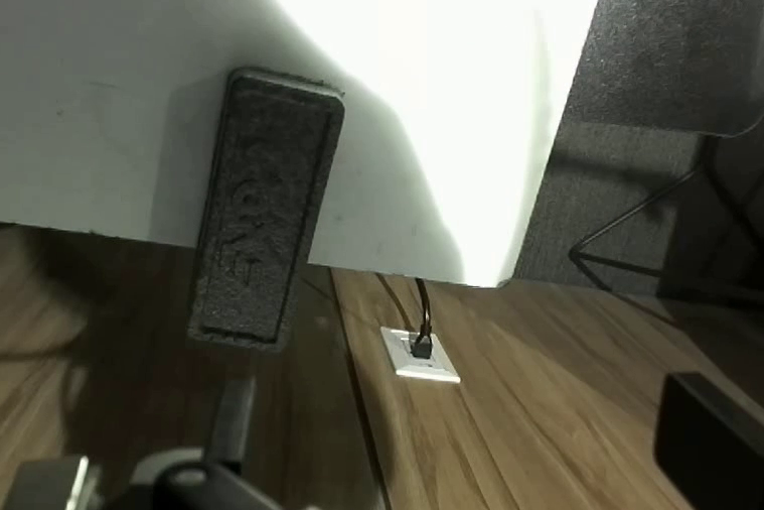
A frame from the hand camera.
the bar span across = 51 mm
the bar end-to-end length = 132 mm
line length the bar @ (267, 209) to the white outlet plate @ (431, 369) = 682 mm
